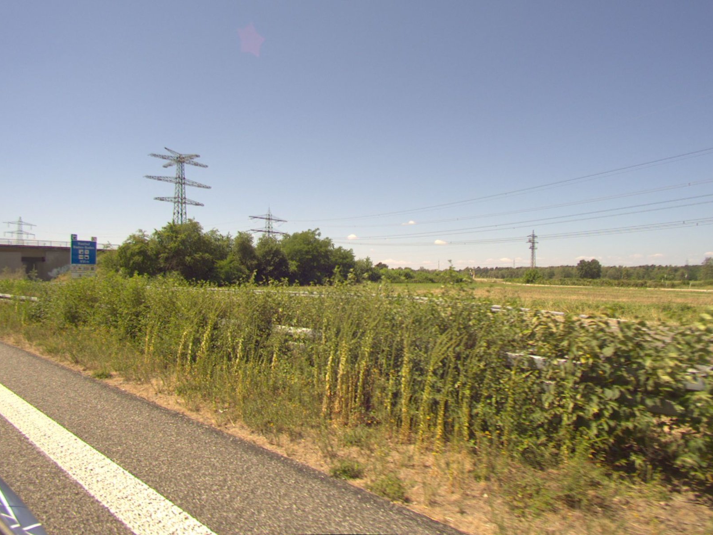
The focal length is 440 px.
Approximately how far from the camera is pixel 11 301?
14379 millimetres

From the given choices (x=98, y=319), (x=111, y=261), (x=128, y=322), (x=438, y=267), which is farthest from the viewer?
(x=111, y=261)

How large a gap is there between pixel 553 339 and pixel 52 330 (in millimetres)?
11381

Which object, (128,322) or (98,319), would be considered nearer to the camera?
(128,322)

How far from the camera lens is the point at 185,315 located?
722 centimetres

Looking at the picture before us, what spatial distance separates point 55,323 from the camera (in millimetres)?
10719

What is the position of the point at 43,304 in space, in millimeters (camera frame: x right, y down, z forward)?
(-8600, 994, 12045)

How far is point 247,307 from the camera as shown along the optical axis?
6.27 m

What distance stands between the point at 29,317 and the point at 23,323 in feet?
2.85

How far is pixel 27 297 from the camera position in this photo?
1265 cm

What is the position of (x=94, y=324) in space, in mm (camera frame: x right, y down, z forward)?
(-5496, 1165, 9240)

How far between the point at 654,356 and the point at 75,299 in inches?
428

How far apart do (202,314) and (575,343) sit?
538 cm

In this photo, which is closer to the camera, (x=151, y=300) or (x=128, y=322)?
(x=128, y=322)

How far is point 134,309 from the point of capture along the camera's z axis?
324 inches

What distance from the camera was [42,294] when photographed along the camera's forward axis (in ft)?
39.0

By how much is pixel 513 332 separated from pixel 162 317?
6.34m

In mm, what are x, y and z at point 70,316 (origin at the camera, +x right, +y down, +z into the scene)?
(-6570, 1091, 10111)

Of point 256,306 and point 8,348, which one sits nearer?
point 256,306

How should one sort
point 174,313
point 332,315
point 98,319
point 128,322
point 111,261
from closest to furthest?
point 332,315 → point 174,313 → point 128,322 → point 98,319 → point 111,261

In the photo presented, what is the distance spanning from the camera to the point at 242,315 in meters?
6.86

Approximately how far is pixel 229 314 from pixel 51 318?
22.2 feet

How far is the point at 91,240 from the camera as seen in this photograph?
70317 millimetres
